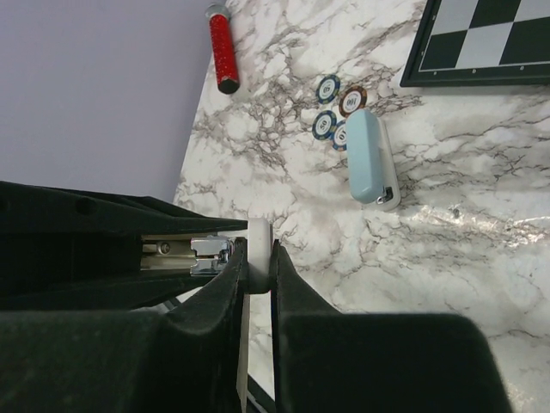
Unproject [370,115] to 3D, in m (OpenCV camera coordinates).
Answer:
(0.097, -0.096, 0.348)

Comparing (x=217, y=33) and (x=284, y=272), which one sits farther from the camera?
(x=217, y=33)

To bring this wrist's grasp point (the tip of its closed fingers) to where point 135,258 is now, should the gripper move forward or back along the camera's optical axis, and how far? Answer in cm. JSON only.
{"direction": "forward", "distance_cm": 5.8}

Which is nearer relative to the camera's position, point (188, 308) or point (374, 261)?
point (188, 308)

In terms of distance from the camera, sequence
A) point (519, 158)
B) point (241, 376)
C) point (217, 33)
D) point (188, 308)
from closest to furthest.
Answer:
1. point (188, 308)
2. point (241, 376)
3. point (519, 158)
4. point (217, 33)

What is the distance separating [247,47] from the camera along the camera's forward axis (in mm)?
636

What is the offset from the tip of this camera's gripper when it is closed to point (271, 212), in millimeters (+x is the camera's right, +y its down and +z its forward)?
(-2, -13, 341)

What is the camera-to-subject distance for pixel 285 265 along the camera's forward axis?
116 mm

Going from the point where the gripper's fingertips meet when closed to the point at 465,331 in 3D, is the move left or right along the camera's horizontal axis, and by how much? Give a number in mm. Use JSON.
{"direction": "right", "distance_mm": 25}

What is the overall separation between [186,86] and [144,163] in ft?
0.661

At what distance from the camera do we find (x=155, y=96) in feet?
2.422

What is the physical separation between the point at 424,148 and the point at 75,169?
0.646 metres

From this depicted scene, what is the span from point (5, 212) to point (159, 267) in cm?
8.4

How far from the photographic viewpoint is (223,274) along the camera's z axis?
10.8 centimetres

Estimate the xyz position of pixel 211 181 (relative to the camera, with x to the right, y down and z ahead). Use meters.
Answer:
(-0.125, -0.050, 0.646)

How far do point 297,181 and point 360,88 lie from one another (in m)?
0.142

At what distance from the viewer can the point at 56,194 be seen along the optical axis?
0.485 feet

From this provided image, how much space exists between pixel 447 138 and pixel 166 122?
620mm

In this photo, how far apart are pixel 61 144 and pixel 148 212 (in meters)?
0.610

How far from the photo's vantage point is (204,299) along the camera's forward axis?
0.285 feet

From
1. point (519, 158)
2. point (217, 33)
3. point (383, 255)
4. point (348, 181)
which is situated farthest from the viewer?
point (217, 33)

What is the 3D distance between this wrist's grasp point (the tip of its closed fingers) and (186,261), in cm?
6.9

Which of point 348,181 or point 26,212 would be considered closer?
point 26,212

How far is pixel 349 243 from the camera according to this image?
0.376 m

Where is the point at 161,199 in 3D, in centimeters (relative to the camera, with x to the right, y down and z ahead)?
(-26.8, -2.1, 78.3)

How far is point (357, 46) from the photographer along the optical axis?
0.421 m

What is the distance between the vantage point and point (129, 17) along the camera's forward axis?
67.9cm
